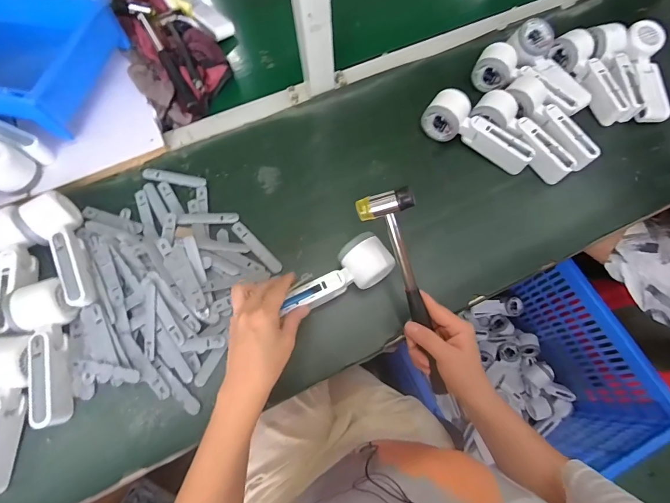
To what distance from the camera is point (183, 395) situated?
432 millimetres

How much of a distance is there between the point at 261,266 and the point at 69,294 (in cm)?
23.2

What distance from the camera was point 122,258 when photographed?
480 mm

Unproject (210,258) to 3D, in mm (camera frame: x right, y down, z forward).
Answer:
(-166, 9, 482)

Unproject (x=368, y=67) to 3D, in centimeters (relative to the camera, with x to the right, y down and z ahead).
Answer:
(6.2, -34.0, 65.6)

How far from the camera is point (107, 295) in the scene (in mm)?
459

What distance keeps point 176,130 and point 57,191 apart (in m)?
0.186

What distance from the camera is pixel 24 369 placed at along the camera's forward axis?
0.416 metres

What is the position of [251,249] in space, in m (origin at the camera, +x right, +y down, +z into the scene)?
(-0.115, -0.002, 0.497)

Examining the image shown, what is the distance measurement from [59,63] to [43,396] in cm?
44.3

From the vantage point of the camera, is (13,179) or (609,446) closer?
(13,179)

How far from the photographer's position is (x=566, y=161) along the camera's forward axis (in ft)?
1.641

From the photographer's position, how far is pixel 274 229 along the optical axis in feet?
1.664

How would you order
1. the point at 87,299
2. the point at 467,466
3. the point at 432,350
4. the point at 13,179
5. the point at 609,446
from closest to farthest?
the point at 467,466
the point at 432,350
the point at 87,299
the point at 13,179
the point at 609,446

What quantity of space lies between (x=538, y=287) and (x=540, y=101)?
606 mm

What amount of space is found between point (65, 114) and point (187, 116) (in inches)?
6.39

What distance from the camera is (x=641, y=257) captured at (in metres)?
0.714

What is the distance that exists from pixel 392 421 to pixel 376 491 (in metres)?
0.257

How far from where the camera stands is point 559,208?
547 mm

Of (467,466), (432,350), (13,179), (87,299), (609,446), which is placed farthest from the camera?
(609,446)

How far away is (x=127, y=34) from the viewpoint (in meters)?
0.612

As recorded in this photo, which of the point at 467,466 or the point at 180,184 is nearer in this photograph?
the point at 467,466

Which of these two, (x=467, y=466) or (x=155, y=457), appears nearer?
(x=467, y=466)
